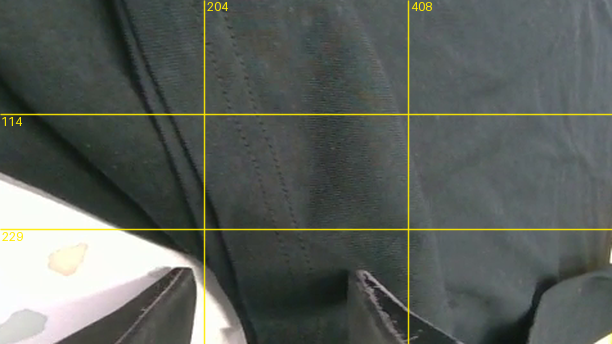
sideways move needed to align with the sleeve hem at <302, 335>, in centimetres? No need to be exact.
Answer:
1 centimetre to the right.
